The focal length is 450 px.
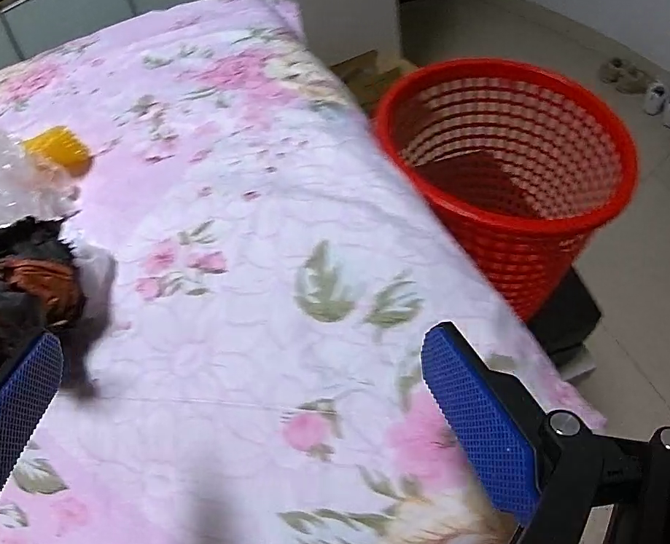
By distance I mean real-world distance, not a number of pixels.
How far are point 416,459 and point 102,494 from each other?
0.127m

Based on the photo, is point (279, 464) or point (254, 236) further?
point (254, 236)

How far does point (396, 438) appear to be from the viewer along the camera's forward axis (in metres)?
0.165

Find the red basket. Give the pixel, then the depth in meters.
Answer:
(509, 174), 0.427 meters

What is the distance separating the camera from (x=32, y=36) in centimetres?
90.2

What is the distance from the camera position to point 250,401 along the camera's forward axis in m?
0.180

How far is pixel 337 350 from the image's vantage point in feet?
0.636

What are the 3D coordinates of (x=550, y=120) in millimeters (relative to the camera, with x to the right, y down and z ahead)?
(204, -128, 362)

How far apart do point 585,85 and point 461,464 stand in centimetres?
178.7

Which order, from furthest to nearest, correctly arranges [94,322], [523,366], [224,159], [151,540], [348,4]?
[348,4]
[224,159]
[94,322]
[523,366]
[151,540]

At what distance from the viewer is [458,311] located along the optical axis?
200 mm

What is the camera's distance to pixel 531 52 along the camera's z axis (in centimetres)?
164.3

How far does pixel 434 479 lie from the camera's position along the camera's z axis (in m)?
0.153

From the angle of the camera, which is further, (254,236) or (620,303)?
(620,303)

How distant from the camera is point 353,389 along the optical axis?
0.594 ft

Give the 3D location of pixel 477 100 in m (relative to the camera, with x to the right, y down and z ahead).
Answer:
(0.138, -0.151, 0.381)

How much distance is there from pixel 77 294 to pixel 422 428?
165 mm

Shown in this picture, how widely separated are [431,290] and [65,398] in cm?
17.9
